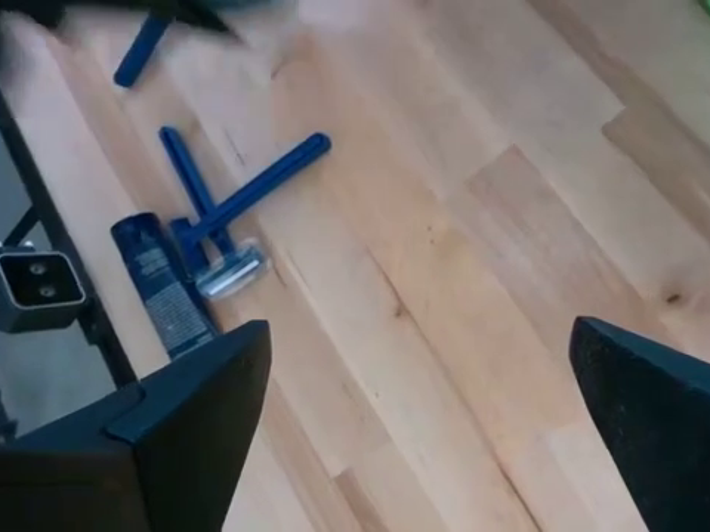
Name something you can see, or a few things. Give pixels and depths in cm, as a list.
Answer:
- dark tube [159,284]: 28.9 cm

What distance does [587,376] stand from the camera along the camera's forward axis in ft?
0.319

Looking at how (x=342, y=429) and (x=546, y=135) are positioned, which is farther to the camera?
(x=342, y=429)

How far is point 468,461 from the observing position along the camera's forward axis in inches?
8.76

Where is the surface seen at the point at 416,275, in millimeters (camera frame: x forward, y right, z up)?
(236, 30, -5)

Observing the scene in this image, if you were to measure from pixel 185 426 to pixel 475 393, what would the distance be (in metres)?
0.175

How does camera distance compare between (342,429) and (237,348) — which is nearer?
(237,348)

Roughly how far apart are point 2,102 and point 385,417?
1.303 feet

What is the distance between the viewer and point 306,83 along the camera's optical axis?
266 millimetres

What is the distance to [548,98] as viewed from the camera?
0.682ft

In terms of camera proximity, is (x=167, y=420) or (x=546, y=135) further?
(x=546, y=135)

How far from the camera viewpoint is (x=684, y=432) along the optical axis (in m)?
0.071

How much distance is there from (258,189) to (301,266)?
0.049m

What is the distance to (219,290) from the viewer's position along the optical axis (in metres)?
0.278

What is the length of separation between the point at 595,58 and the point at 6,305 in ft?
1.137

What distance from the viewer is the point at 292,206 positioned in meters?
0.270

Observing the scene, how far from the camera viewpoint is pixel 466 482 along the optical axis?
22.3cm

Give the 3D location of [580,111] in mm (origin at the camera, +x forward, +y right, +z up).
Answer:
(201, 98, 67)
